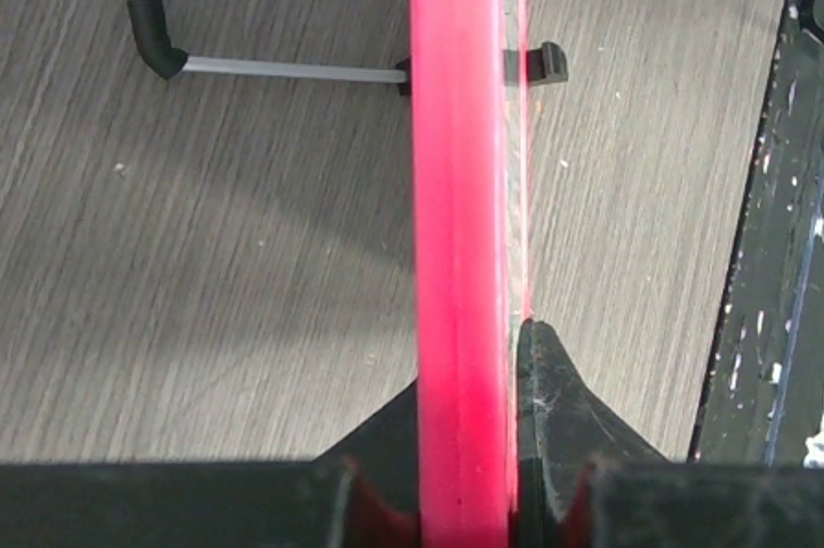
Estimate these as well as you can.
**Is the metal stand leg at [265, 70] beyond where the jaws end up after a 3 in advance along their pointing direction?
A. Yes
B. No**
A

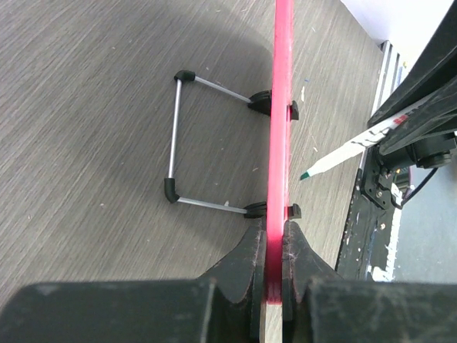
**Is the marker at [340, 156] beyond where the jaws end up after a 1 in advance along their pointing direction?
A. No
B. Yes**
B

